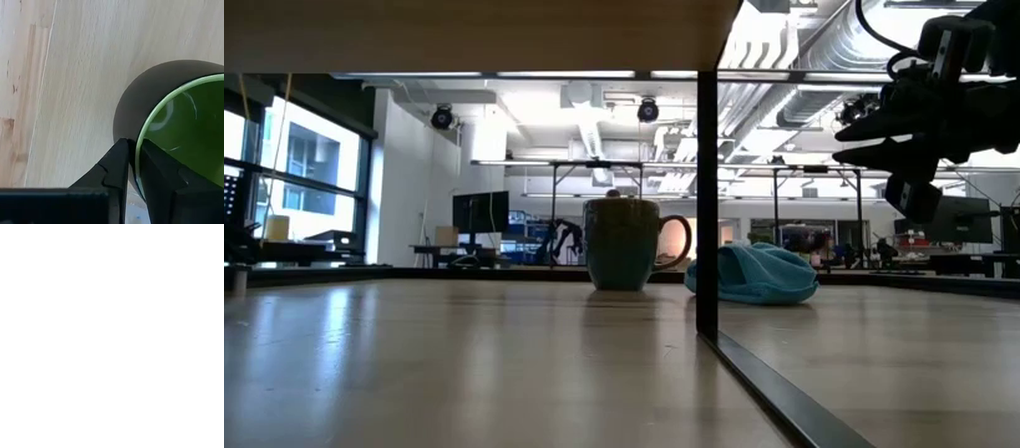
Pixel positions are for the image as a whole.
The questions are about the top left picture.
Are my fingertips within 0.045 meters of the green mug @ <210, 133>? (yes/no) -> no
